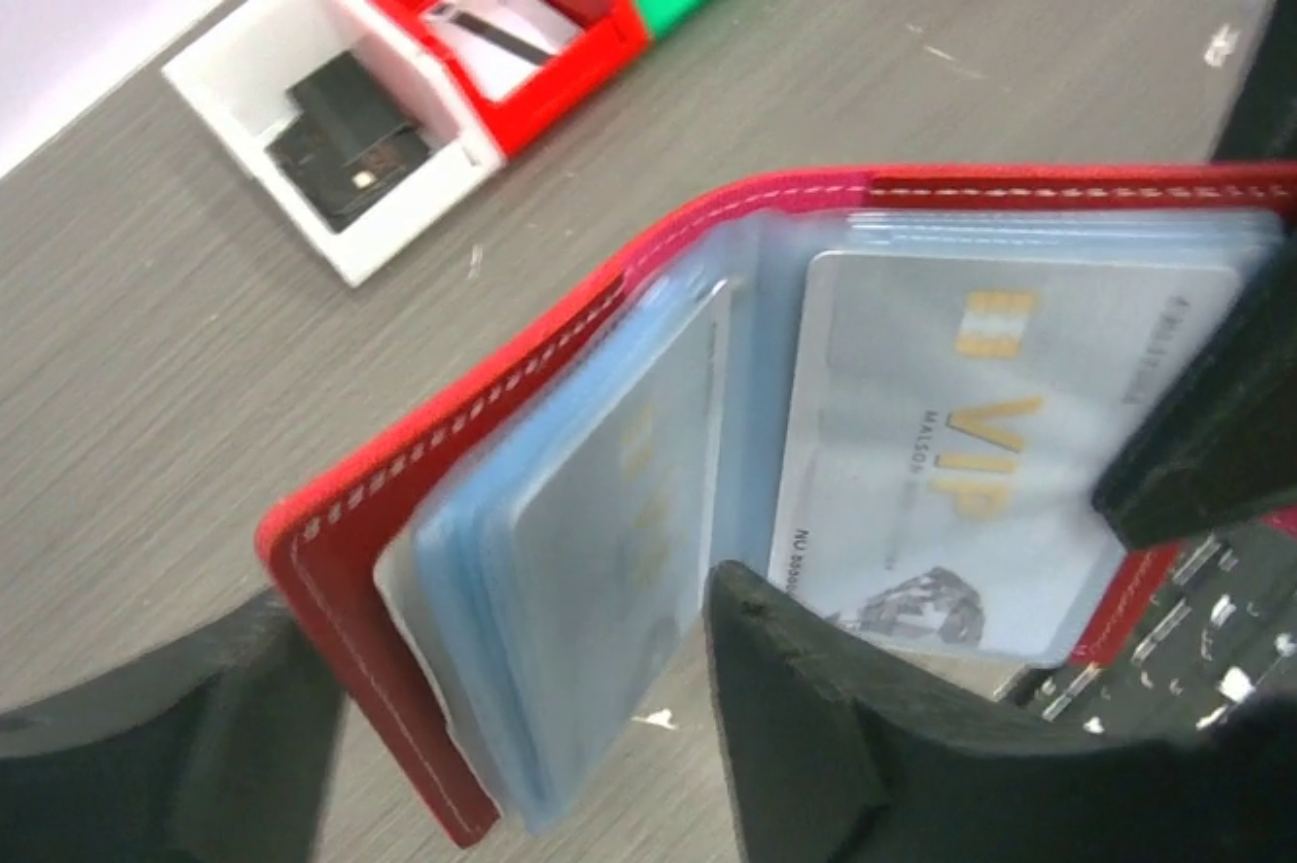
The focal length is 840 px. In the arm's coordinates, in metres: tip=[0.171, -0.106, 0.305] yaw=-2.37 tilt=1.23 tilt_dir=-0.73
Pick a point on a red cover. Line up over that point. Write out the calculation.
Red cover: pixel (327, 529)
Spot straight below the gripper: (528, 572)
Error right in the image ≈ -0.013 m
Error up in the image ≈ -0.007 m (measured parallel to the ground, though from here the point appears above the landing spot)
Image right, in the arm's axes = (cos(yaw), sin(yaw)) = (cos(-2.37), sin(-2.37)) = (-0.717, -0.697)
Image up, in the arm's axes = (-sin(yaw), cos(yaw)) = (0.697, -0.717)
Move = error right × image right + error up × image up = -0.013 × (-0.717, -0.697) + (-0.007) × (0.697, -0.717) = (0.004, 0.014) m
Target = tip + move = (0.171, -0.106) + (0.004, 0.014) = (0.175, -0.092) m
Distance to move = √(0.004² + 0.014²) = 0.015 m
Lined up before the move (within 0.02 m)? 0.015 < 0.02, so yes
